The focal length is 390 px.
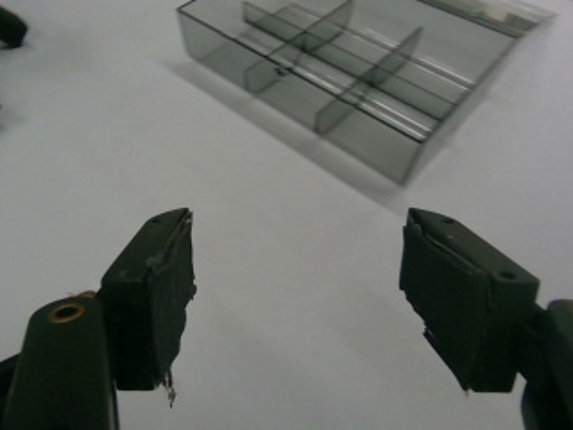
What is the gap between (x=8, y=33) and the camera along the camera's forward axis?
0.291m

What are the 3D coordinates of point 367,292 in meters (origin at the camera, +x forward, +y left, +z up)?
(0.201, -0.041, -0.040)

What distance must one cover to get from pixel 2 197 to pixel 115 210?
0.071m

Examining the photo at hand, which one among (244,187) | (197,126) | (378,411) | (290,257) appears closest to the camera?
(378,411)

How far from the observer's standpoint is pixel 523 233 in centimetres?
22.3

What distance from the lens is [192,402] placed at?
17.0 centimetres

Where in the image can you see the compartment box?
(360, 61)

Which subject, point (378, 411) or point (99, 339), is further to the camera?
point (378, 411)

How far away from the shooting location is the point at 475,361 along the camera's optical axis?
0.074 metres

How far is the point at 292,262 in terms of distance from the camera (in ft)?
0.681

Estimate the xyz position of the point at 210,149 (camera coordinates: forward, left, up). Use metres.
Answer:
(0.247, 0.049, 0.042)

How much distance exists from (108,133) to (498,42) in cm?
30.2

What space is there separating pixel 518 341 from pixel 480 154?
20.6 centimetres

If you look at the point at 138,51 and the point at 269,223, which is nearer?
the point at 269,223

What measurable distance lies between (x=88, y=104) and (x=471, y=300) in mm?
275

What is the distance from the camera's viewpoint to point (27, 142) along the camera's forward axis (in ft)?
0.808

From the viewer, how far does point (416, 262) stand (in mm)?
94

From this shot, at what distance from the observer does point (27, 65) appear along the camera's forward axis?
0.288 metres
